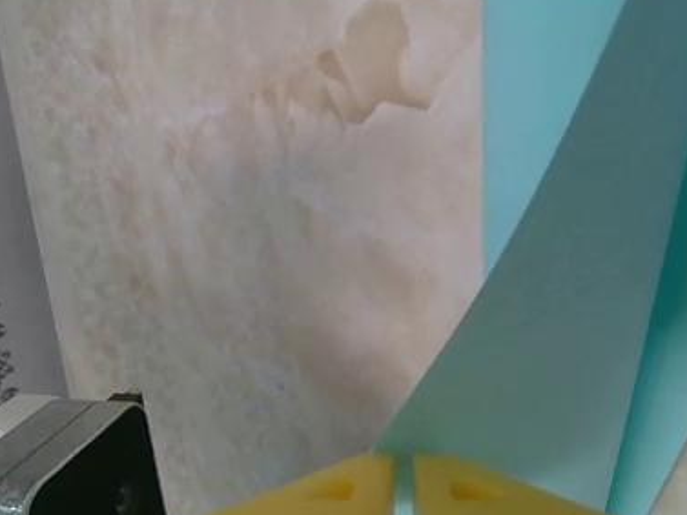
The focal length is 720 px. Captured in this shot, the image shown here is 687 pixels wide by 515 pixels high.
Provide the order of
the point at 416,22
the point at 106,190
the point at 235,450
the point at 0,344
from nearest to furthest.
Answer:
the point at 416,22, the point at 235,450, the point at 106,190, the point at 0,344

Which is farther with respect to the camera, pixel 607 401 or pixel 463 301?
pixel 463 301

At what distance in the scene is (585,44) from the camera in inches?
4.44

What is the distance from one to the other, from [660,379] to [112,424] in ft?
0.369

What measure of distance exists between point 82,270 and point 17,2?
0.603ft

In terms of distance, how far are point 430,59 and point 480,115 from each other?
0.019 metres

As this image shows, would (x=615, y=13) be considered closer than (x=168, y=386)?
Yes

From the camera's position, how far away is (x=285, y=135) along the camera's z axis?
212 mm

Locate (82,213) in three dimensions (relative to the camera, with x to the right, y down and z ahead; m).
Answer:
(-0.158, -0.027, 0.450)

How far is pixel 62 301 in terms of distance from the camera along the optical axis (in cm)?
56.1

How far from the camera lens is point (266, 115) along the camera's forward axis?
218 millimetres

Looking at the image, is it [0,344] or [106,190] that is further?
[0,344]

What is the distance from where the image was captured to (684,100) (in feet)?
0.278

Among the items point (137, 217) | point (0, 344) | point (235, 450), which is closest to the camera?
point (235, 450)

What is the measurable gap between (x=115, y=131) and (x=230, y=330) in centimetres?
13.3

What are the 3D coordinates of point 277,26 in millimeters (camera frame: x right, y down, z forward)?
(-18, -65, 201)

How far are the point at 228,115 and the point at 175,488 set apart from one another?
9.38 inches

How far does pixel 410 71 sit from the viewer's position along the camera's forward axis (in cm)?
15.6

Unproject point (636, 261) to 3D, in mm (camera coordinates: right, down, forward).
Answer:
(40, 1, 95)

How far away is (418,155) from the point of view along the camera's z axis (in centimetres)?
16.1

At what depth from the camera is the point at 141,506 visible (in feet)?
0.565

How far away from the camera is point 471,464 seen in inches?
3.36

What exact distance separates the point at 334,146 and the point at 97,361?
1.205ft
